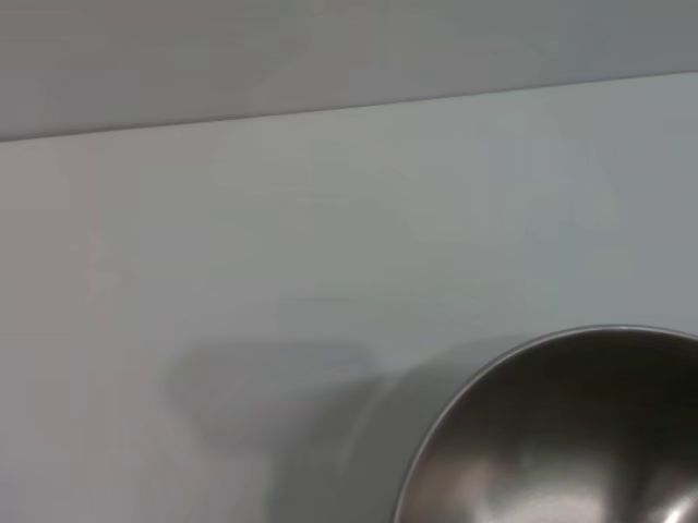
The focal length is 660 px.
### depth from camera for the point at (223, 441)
About 32.9 centimeters.

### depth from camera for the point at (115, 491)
About 31.1 centimeters.

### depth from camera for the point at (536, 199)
About 43.7 centimeters.

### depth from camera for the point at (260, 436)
About 33.2 centimeters.

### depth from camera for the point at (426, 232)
About 41.2 centimeters.

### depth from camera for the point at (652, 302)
About 40.1 centimeters.

